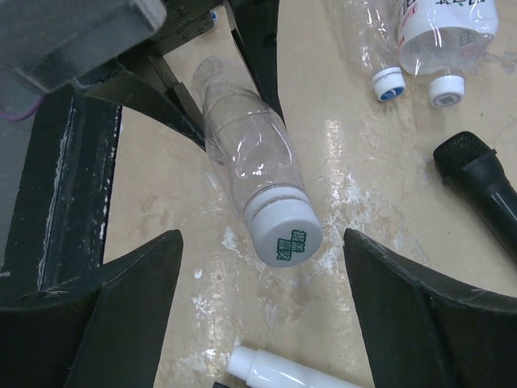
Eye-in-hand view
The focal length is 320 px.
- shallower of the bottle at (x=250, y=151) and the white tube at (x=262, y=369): bottle
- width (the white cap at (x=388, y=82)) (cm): 2.9
